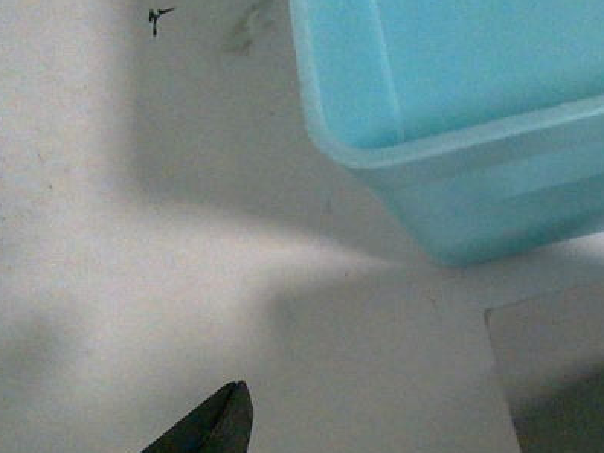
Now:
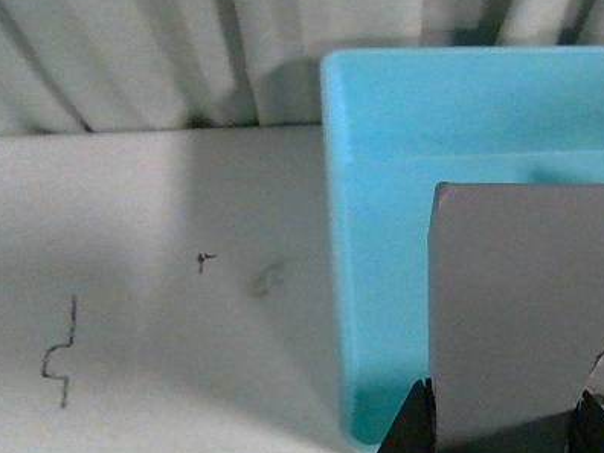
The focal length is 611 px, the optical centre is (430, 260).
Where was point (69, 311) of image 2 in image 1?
out of view
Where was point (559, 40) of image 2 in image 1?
out of view
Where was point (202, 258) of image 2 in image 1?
[154, 15]
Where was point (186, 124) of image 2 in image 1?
out of view
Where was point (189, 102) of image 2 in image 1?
out of view
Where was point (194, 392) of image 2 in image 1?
[162, 199]
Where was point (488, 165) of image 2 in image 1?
out of view
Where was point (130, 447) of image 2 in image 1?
[83, 286]
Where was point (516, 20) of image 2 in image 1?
out of view
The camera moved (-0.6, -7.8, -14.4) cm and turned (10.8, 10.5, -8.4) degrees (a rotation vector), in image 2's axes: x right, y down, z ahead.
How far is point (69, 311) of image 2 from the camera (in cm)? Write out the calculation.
Match in image 1: out of view, so can't triangulate
Estimated depth ≈ 38.0 cm
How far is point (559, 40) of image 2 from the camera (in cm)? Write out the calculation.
Match in image 1: out of view, so can't triangulate
Estimated depth ≈ 41.8 cm
